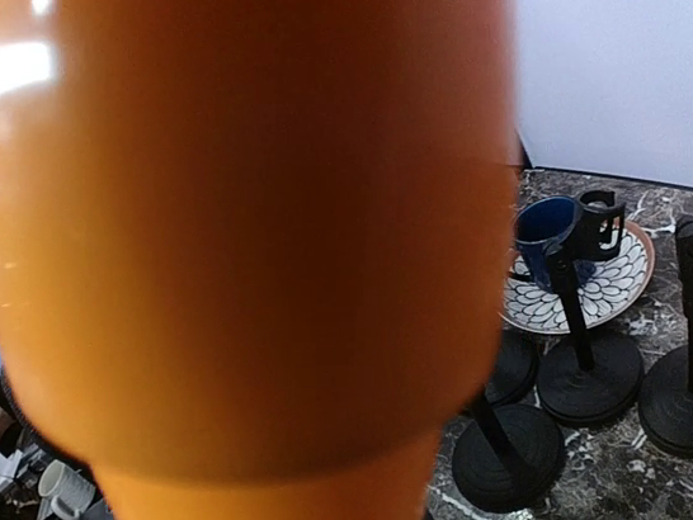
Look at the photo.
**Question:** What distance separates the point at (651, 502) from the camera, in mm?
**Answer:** 245mm

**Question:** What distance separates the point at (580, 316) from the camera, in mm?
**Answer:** 330mm

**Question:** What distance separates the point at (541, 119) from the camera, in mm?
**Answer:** 700mm

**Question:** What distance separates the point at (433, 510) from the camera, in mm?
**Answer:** 358mm

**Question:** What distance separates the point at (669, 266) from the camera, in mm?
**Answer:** 409mm

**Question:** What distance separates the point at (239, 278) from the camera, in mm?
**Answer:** 47mm

